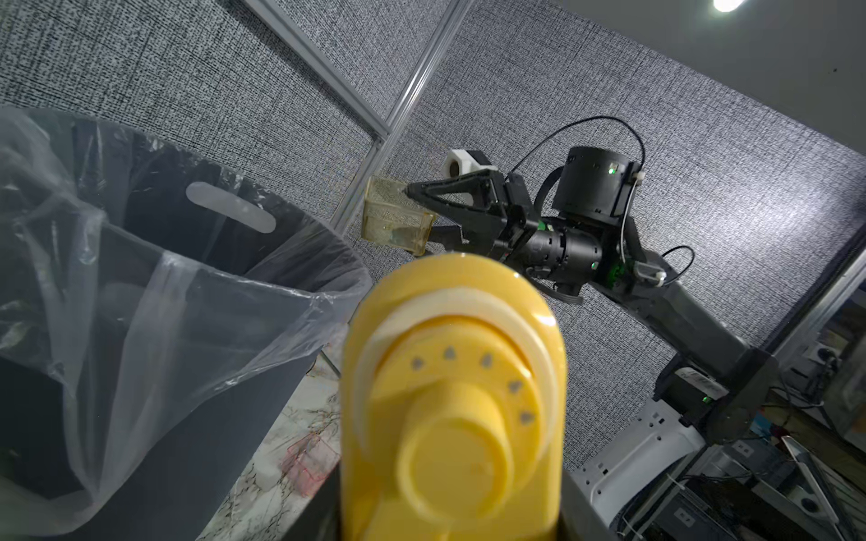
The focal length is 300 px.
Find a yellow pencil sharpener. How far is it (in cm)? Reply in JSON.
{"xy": [452, 384], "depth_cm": 5.7}
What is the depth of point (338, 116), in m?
0.666
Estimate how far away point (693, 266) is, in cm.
65.1
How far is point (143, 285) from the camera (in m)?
0.135
